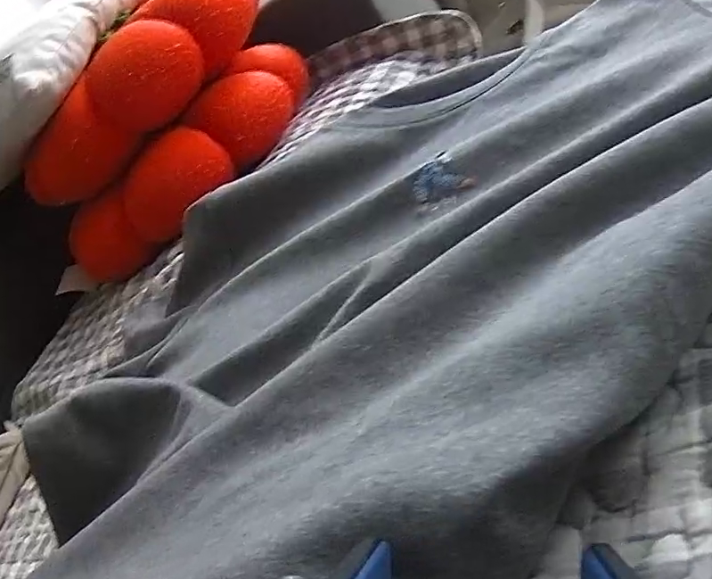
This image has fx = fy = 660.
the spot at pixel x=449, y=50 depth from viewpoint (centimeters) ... 77.7
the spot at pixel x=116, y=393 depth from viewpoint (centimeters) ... 33.9
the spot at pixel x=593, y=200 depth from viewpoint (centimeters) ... 23.4
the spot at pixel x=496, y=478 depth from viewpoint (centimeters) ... 14.2
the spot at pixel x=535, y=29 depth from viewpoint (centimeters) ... 149.8
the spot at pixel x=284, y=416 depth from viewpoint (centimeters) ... 23.8
